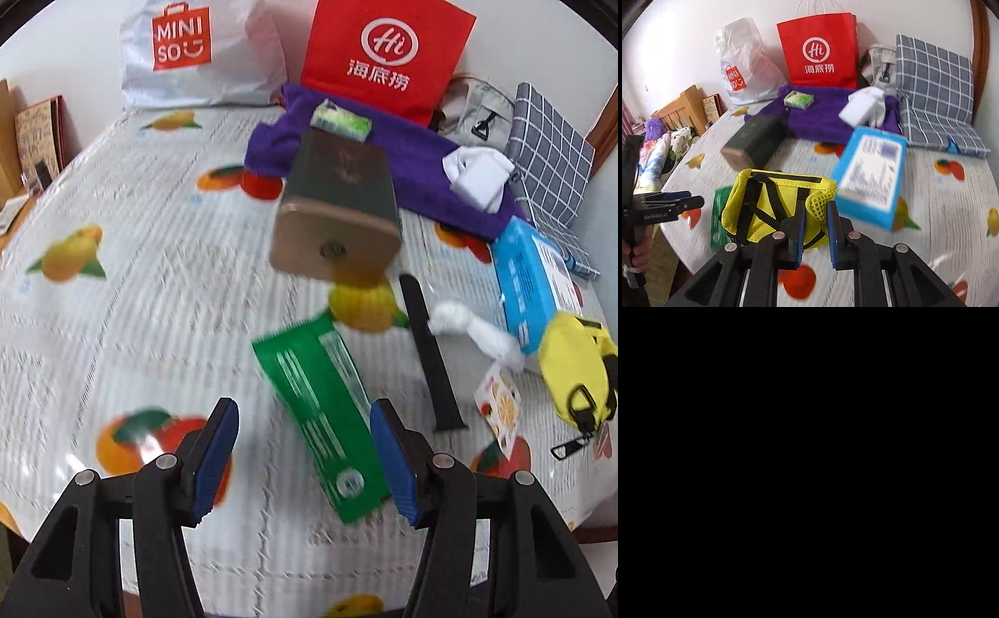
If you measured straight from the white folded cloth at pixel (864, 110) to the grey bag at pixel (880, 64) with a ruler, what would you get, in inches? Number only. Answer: 8.7
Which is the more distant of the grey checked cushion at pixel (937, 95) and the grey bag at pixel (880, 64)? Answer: grey bag
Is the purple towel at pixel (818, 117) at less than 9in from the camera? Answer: Nope
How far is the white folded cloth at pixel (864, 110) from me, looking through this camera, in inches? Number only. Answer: 11.8
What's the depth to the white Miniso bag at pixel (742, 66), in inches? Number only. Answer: 16.1
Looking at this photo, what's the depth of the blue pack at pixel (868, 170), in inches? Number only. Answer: 7.2
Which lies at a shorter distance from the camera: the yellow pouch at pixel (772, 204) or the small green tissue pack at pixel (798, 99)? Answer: yellow pouch
